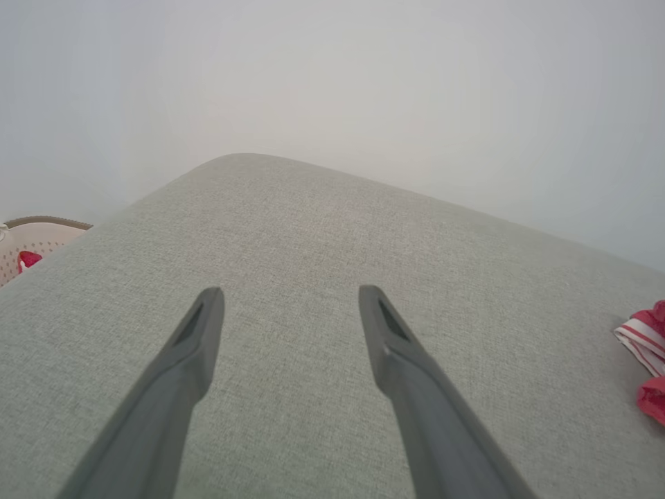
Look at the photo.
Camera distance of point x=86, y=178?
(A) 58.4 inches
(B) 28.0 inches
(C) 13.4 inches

(B)

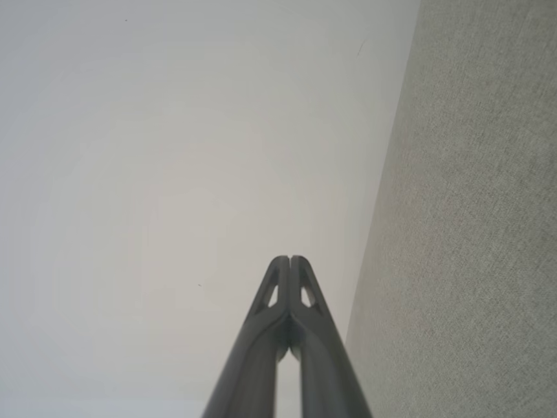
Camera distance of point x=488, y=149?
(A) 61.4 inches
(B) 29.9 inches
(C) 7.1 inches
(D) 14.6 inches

(C)

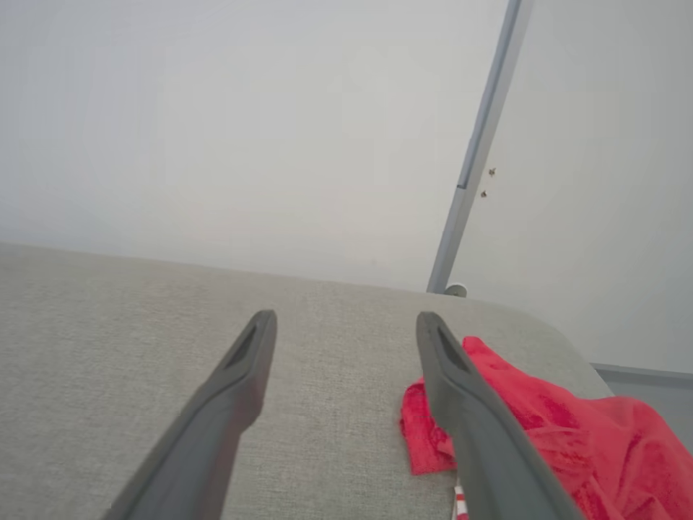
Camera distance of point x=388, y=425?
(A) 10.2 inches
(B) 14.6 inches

(A)

